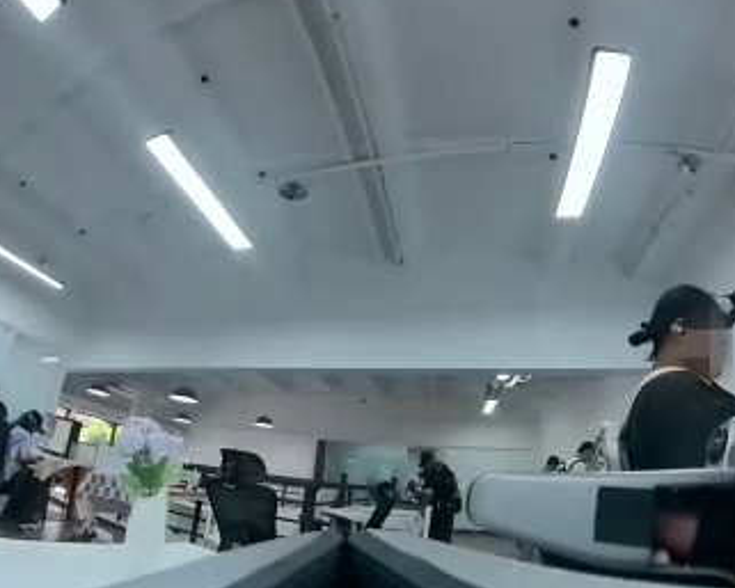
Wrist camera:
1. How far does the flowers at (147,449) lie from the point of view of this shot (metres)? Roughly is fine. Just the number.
0.5
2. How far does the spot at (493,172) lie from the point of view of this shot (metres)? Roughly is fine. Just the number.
2.9
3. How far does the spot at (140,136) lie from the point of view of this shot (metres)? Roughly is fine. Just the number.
2.8
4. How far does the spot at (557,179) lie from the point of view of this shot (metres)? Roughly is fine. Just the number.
2.9
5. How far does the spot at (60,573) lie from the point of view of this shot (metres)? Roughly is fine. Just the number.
0.4
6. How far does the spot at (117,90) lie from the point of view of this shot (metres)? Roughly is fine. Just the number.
2.4
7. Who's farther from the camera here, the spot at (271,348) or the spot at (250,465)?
spot at (271,348)
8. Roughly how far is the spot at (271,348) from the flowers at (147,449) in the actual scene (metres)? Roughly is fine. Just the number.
3.5
